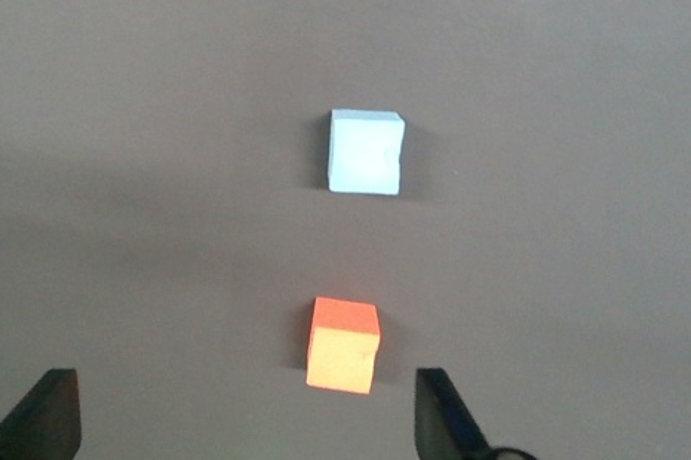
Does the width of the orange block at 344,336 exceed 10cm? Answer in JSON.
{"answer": false}
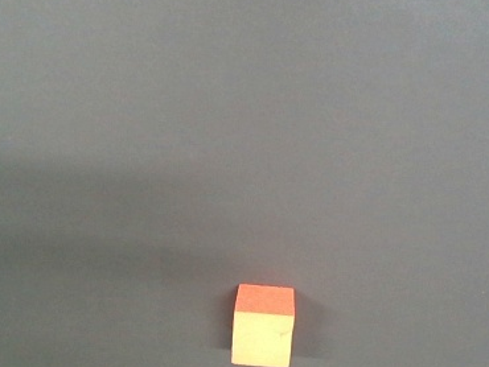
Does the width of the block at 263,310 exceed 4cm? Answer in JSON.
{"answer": true}
